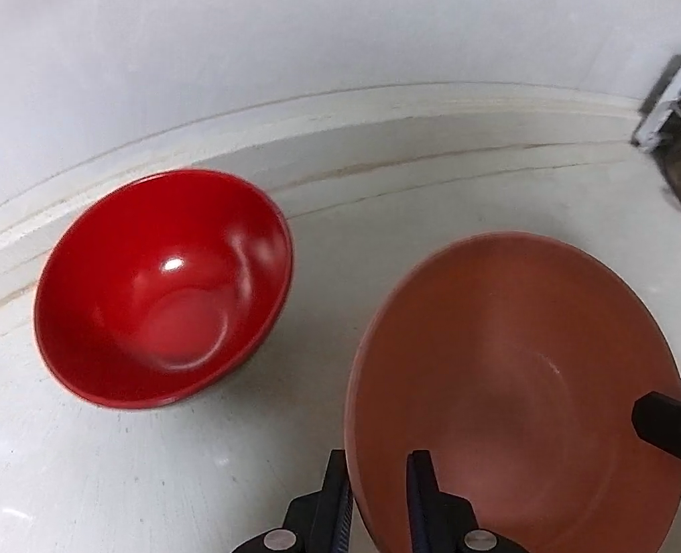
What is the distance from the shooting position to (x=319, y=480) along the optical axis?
17.0cm

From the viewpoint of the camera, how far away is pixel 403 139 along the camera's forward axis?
0.29 meters

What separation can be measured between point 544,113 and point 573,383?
26.9cm

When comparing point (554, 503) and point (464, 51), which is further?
point (464, 51)

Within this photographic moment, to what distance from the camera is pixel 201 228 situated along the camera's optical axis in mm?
200

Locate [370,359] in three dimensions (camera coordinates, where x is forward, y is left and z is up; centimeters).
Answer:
(12.0, -0.9, -2.4)

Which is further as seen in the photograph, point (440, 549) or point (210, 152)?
point (210, 152)

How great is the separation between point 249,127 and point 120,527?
0.23 metres

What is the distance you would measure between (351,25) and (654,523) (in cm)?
27.9

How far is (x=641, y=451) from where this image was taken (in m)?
0.11

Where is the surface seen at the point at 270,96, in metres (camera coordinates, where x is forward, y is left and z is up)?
(0.231, 0.043, 0.110)

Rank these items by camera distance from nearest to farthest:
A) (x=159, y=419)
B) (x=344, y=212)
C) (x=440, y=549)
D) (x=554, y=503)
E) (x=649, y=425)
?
(x=440, y=549)
(x=649, y=425)
(x=554, y=503)
(x=159, y=419)
(x=344, y=212)

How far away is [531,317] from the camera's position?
0.489 feet

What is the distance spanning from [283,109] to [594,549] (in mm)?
273

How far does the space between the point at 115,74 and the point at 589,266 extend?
23.6cm

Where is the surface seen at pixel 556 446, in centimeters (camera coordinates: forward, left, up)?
(13.5, -8.5, -6.4)

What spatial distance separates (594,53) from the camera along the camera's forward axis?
0.28 metres

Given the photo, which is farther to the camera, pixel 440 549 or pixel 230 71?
pixel 230 71

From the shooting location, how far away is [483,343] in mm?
149

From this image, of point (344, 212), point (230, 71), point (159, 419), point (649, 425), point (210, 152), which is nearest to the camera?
point (649, 425)

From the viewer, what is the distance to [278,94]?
23.3 cm

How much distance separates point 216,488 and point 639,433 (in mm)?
177

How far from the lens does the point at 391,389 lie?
12.7 centimetres
